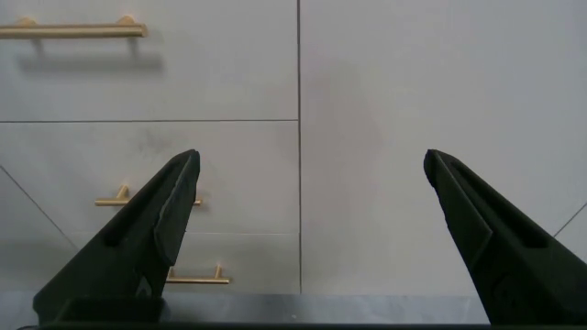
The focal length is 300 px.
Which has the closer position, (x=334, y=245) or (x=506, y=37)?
(x=506, y=37)

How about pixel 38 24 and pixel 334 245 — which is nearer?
pixel 38 24

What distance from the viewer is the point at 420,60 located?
300 millimetres

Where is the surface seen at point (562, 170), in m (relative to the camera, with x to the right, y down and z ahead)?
(0.381, 0.008, 0.420)

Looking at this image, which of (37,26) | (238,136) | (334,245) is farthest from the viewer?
(334,245)

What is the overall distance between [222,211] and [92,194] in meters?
0.191

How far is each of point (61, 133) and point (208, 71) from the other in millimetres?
210

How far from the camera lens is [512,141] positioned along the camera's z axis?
37.9cm

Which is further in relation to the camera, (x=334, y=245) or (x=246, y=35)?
(x=334, y=245)

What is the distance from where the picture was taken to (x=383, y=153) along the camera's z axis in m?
0.391

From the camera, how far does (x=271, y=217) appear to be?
1.614ft

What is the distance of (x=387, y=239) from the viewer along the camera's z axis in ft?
1.790

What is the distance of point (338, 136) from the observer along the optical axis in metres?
0.370

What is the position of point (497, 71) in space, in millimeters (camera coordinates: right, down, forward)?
(212, -96, 308)

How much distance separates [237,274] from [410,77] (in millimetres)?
515

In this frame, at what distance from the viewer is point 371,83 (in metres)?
0.319

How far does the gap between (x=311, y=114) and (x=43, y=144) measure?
0.337 m

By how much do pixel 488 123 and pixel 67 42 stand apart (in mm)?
459

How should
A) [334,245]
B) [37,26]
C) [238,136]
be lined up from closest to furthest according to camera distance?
[37,26]
[238,136]
[334,245]

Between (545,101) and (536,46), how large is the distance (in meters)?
0.080

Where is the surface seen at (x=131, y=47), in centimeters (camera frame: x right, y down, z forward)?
(-15.4, -11.3, 28.9)

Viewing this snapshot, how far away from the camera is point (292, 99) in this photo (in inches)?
13.08

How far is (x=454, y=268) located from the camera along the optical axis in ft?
2.084
